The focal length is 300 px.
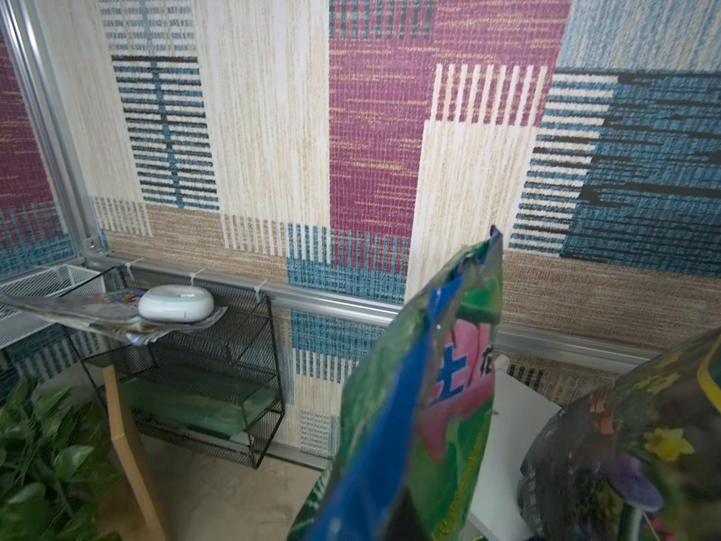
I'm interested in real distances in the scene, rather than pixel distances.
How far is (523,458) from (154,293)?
551mm

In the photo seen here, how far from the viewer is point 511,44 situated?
1.142 ft

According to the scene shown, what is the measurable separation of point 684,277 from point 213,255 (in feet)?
2.43

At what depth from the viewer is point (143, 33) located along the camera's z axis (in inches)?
17.78

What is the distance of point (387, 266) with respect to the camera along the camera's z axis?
504mm

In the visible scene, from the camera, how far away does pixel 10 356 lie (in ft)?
1.81

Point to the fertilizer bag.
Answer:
[420,399]

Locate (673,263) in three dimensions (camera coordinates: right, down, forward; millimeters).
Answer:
(420, -9, 398)

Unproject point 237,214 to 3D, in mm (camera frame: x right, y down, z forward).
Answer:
(-213, -91, 532)

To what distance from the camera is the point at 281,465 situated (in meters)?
0.69

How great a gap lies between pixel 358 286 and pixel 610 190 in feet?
1.24

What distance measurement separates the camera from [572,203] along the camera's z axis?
0.40 m

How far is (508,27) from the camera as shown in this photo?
0.34 meters

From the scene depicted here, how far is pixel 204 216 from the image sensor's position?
0.55m

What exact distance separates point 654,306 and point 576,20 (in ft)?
1.21

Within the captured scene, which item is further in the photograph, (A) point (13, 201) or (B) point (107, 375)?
(A) point (13, 201)

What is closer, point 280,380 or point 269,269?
point 269,269

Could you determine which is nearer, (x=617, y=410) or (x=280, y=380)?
(x=617, y=410)
